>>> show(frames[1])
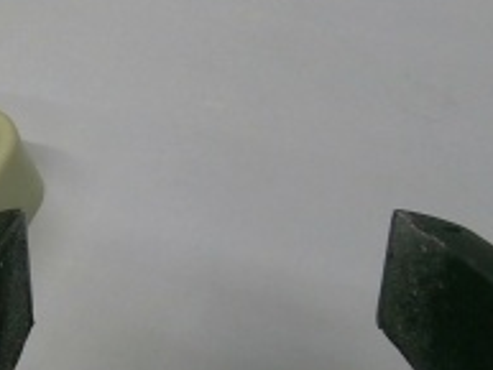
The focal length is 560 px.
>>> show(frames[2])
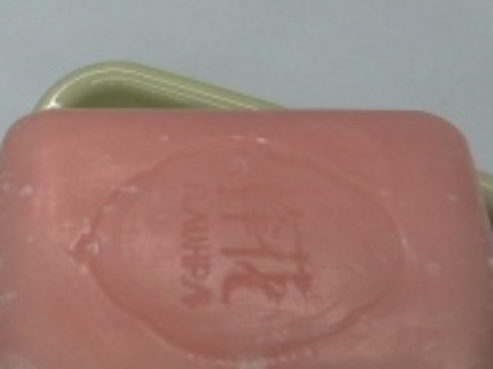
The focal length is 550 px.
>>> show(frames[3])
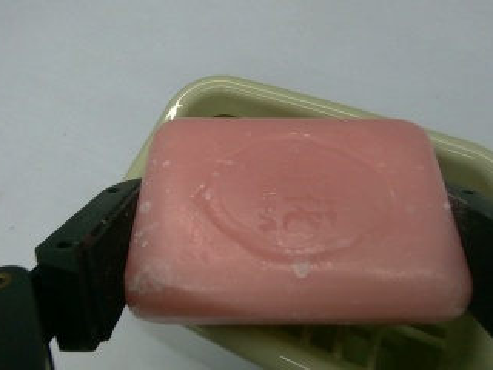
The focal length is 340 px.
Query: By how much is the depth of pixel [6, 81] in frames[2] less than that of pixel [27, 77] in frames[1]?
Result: 8.0 centimeters
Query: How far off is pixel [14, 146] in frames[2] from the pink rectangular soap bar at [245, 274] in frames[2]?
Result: roughly 4.2 centimeters
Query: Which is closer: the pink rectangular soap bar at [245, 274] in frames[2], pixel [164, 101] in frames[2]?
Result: the pink rectangular soap bar at [245, 274] in frames[2]
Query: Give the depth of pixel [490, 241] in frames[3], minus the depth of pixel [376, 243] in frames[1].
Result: -13.5 centimeters
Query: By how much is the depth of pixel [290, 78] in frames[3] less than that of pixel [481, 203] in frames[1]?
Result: 5.6 centimeters
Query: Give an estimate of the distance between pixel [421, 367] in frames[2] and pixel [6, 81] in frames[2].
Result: roughly 15.8 centimeters
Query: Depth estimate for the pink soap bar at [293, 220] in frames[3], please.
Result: roughly 7.2 centimeters
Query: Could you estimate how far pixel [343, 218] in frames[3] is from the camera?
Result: roughly 7.2 centimeters
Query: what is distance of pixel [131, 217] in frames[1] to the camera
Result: roughly 20.6 centimeters
